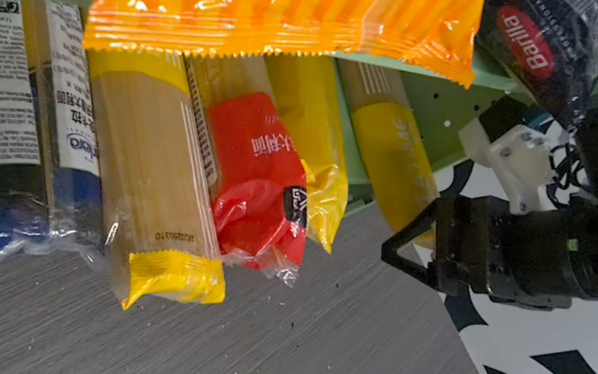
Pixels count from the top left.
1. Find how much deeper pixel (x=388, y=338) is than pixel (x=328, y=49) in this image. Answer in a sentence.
The depth gap between pixel (x=328, y=49) and the farther pixel (x=388, y=338) is 0.449 meters.
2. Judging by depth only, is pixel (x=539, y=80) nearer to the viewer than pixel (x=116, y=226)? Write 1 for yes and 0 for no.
0
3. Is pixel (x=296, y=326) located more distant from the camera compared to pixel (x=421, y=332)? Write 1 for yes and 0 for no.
0
